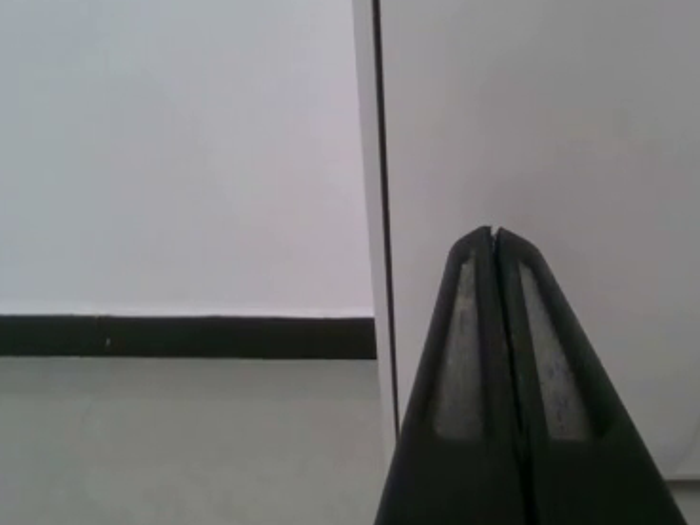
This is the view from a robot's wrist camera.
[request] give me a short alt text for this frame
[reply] Black gripper facing a pale panel and wall
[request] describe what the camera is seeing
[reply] Two black gripper fingers point up in front of a plain pale panel, with a white wall, a dark baseboard and a grey floor to the left.
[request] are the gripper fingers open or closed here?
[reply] The gripper is closed, with its fingertips together.
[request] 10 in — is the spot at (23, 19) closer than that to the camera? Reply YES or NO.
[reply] NO
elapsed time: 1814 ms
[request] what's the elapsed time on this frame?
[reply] The elapsed time is 1814 ms.
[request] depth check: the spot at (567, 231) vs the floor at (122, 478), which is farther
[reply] the floor at (122, 478)
